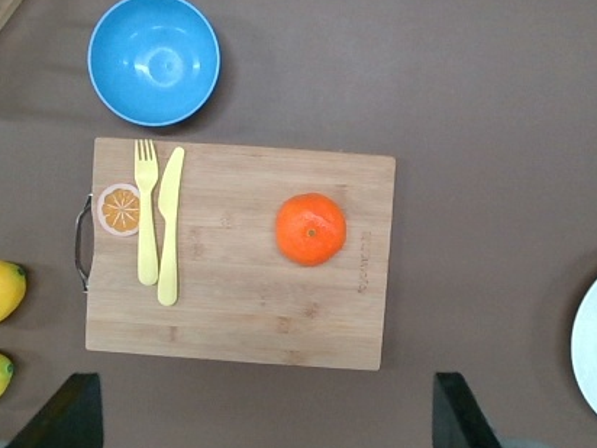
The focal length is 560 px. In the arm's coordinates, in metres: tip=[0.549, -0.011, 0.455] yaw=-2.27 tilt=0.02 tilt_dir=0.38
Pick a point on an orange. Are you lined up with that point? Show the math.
Orange: pixel (310, 218)
Going straight down, the gripper lands at: (303, 203)
Offset right in the image ~ 0.007 m
Offset up in the image ~ -0.013 m
Image right, in the arm's axes = (cos(yaw), sin(yaw)) = (cos(-2.27), sin(-2.27)) = (-0.644, -0.765)
Image up, in the arm's axes = (-sin(yaw), cos(yaw)) = (0.765, -0.644)
Move = offset right * image right + offset up * image up = 0.007 * (-0.644, -0.765) + (-0.013) * (0.765, -0.644) = (-0.014, 0.003) m
New position = tip + move = (0.549, -0.011) + (-0.014, 0.003) = (0.535, -0.008) m
Length of the move = sqrt((-0.014)**2 + 0.003**2) = 0.014 m
Lined up (within 0.02 m)? 0.014 < 0.02, so yes
